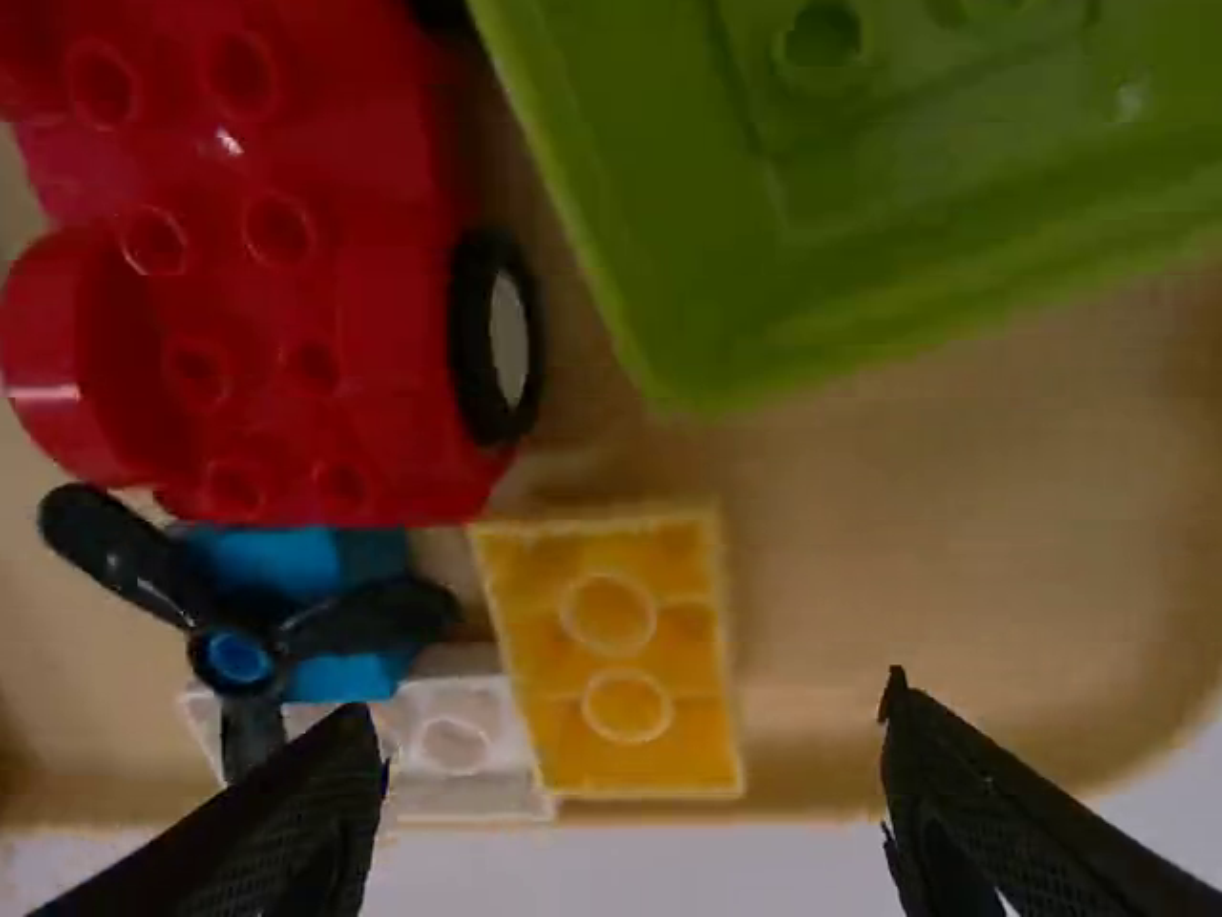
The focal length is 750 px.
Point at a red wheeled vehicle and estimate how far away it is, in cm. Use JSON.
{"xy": [363, 344], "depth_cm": 8.1}
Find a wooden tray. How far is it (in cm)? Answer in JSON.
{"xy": [955, 516], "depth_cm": 11.2}
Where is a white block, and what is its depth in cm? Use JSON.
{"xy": [459, 736], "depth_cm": 12.9}
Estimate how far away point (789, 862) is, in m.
0.151
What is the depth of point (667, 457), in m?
0.114
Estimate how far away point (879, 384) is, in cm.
10.5
